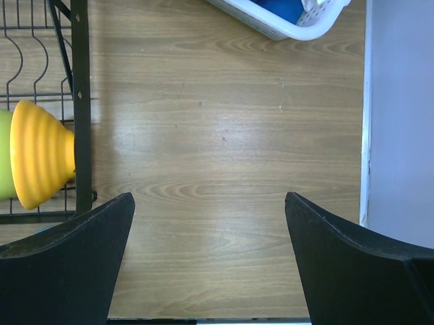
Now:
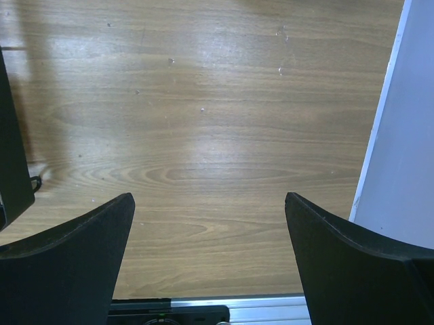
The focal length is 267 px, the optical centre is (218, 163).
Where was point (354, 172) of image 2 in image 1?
[353, 188]
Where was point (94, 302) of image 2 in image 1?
on the gripper
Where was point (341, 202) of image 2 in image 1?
[348, 216]
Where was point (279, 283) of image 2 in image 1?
[301, 304]
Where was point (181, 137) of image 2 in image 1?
[208, 159]
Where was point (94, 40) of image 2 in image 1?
[149, 91]
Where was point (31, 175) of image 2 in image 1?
[92, 190]
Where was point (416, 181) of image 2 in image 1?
[405, 185]
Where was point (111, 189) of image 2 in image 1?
[150, 203]
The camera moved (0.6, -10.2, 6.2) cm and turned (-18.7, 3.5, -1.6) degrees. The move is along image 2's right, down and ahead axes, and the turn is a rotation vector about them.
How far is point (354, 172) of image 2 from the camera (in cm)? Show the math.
Same point in image 1: (353, 188)
Lens distortion: small
With the camera's turn undone = (353, 188) rotated by (18.7, -3.5, 1.6) degrees = (336, 104)
Parallax in y = 104 - 172 = -68 px
Pixels from centre = 104 - 163 = -59 px
Depth = (focal length · move down - pixels from centre · move ahead) / parallax = (267 · (-10.2) - (-59) · 6.2) / (-68) = (-2723.4 - (-365.8)) / (-68) = -2357.6 / (-68) = 34.7 cm
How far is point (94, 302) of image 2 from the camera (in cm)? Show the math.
Same point in image 1: it moves with the camera, so can't triangulate
Depth ≈ 10.2 cm
